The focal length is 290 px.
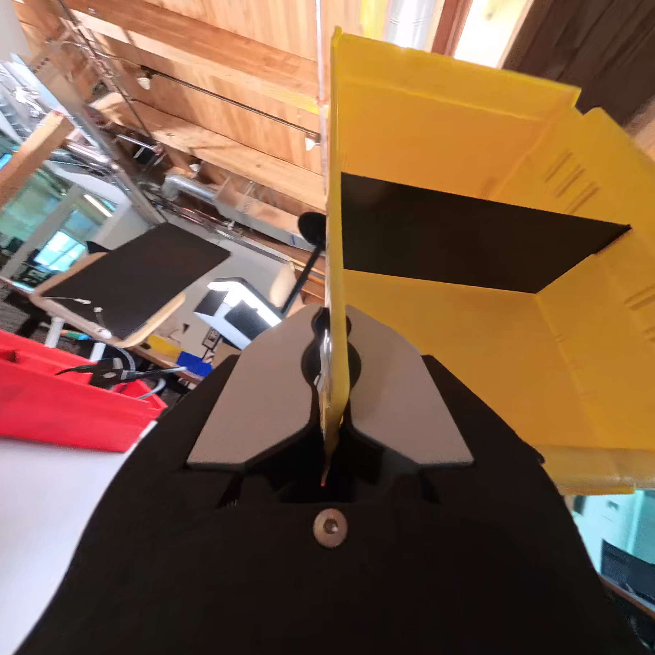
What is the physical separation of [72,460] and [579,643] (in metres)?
0.63

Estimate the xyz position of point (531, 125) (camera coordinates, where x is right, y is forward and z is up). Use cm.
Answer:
(18.2, 25.5, 18.0)

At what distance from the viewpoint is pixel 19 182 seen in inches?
150.24

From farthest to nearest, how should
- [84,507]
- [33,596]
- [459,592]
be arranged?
1. [84,507]
2. [33,596]
3. [459,592]

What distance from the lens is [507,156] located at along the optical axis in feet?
0.91

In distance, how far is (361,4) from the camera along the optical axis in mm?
2031

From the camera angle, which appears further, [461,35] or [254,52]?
[254,52]

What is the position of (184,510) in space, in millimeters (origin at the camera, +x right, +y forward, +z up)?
(-27, 56, -35)

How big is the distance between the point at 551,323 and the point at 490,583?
0.25 meters

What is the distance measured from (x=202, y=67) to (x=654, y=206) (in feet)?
11.80

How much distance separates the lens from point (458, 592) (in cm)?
4.2

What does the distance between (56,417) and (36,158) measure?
17.575 feet

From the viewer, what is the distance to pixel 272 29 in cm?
244.4

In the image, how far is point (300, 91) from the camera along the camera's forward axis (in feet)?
7.96

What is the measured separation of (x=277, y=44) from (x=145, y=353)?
9.190ft

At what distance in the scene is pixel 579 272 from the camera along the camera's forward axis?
0.713ft

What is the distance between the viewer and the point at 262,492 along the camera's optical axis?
58mm

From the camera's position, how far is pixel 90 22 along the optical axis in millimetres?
2797

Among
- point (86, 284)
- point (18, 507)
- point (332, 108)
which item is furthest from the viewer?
point (86, 284)

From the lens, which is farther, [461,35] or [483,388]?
[461,35]

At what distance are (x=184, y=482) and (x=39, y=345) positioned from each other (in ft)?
2.47

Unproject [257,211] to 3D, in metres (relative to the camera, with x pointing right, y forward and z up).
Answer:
(-0.916, 3.845, 1.516)
